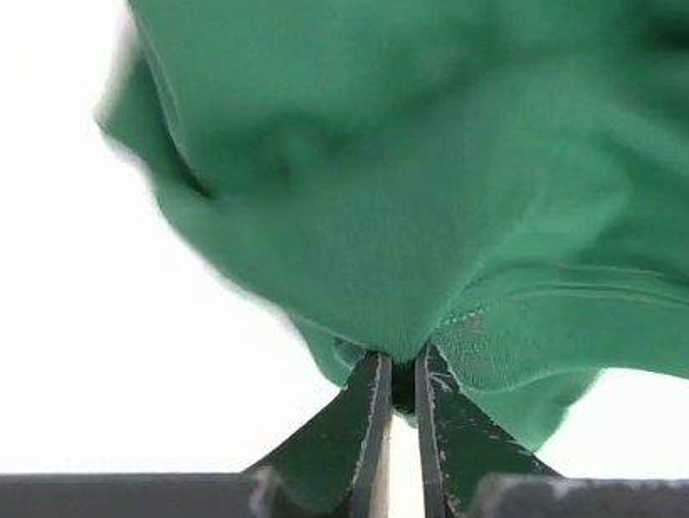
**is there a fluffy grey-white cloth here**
No

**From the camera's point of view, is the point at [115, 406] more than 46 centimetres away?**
No

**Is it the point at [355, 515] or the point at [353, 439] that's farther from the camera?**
The point at [353, 439]

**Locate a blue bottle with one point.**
Not found

